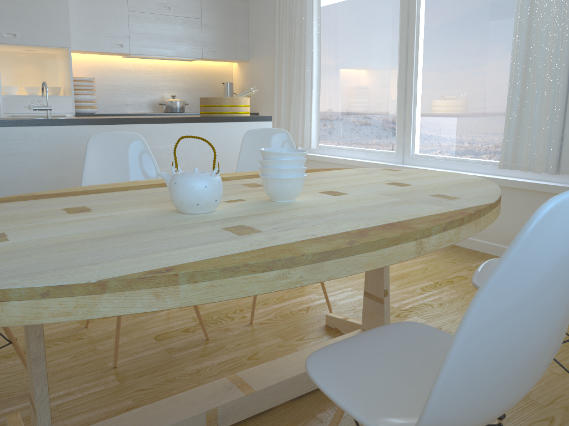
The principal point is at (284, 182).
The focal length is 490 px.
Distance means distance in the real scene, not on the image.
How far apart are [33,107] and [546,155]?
117 inches

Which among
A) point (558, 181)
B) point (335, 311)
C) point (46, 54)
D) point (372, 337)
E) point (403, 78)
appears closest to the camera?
point (372, 337)

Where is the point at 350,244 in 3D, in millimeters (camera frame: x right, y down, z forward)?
(139, 133, 1041)

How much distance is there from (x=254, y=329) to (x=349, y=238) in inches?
52.5

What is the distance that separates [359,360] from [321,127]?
3971 millimetres

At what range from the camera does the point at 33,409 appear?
1.27 m

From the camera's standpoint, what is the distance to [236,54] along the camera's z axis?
18.6 feet

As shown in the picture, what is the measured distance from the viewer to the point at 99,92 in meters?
5.21

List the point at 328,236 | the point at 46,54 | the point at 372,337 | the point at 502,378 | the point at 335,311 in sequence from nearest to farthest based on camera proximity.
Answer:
1. the point at 502,378
2. the point at 328,236
3. the point at 372,337
4. the point at 335,311
5. the point at 46,54

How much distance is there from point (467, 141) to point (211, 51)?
3.09m

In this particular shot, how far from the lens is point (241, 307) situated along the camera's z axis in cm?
252

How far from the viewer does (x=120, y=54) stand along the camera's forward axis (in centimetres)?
499

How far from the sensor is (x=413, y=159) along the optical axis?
13.1 ft

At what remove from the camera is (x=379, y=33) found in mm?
4205

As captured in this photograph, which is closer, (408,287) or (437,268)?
(408,287)

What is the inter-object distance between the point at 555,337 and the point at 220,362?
1.41 m

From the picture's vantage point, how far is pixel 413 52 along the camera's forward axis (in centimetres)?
389

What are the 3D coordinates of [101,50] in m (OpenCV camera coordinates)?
(-1.78, -1.29, 4.80)

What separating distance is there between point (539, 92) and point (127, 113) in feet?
11.9

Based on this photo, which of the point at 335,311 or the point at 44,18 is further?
the point at 44,18

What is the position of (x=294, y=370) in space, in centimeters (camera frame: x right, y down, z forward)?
(4, 67, 174)

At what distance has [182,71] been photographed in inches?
225

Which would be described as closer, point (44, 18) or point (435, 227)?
point (435, 227)
